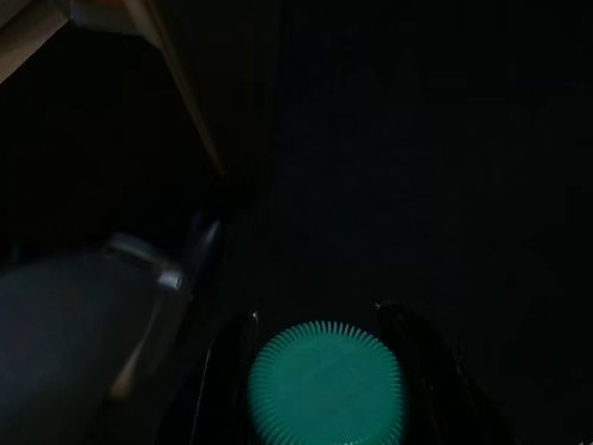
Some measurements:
distance camera point (185, 26)
In mm, please. Reply in plain English.
Answer: Looking through the camera, point (185, 26) is about 262 millimetres away.
distance camera the ribbed green cap at (328, 409)
In mm, please. Reply in plain English.
Answer: Looking through the camera, the ribbed green cap at (328, 409) is about 75 millimetres away.
distance camera point (128, 251)
In mm, please. Reply in plain English.
Answer: Looking through the camera, point (128, 251) is about 298 millimetres away.
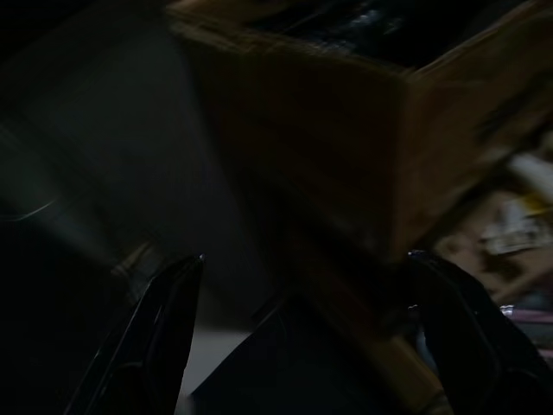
distance camera point (293, 358)
In mm, please. Reply in plain English.
Answer: Looking through the camera, point (293, 358) is about 859 millimetres away.
distance camera point (29, 134)
In mm, please. Reply in plain English.
Answer: Looking through the camera, point (29, 134) is about 357 millimetres away.
distance camera point (196, 83)
In mm, please. Reply in plain English.
Answer: Looking through the camera, point (196, 83) is about 427 millimetres away.
